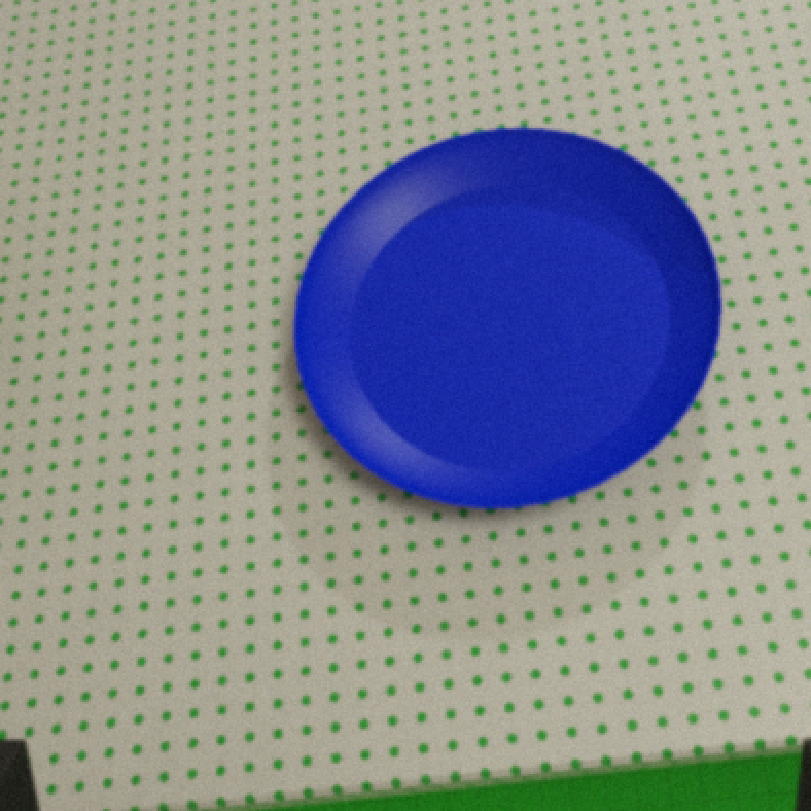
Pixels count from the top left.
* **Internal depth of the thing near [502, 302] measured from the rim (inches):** 0.5 in
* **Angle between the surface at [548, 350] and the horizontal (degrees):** 0 degrees
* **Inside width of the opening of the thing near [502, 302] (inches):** 6.2 in
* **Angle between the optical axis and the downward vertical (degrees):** 26 degrees
